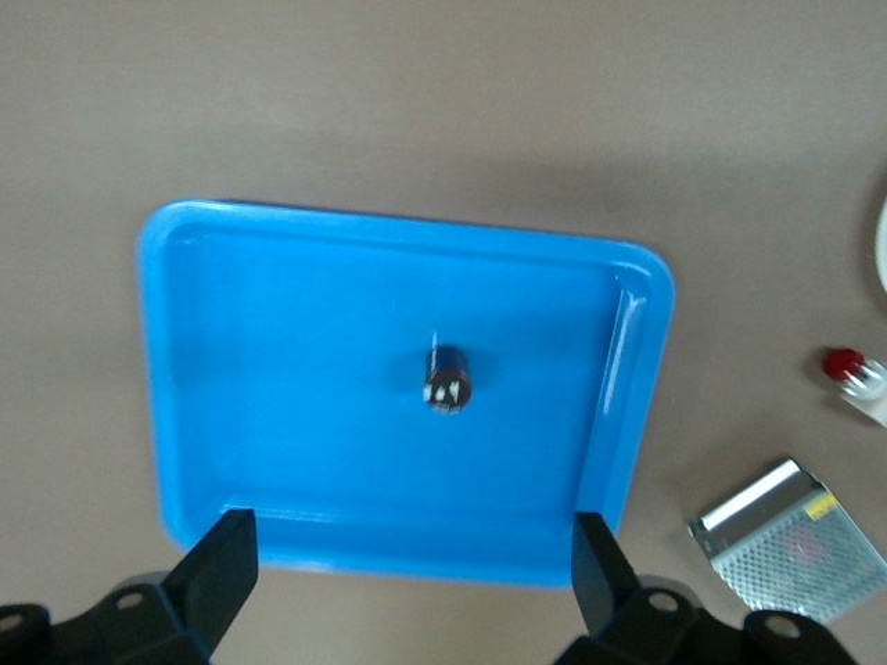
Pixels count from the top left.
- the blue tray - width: 33.1 centimetres.
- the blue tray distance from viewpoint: 36.8 centimetres.
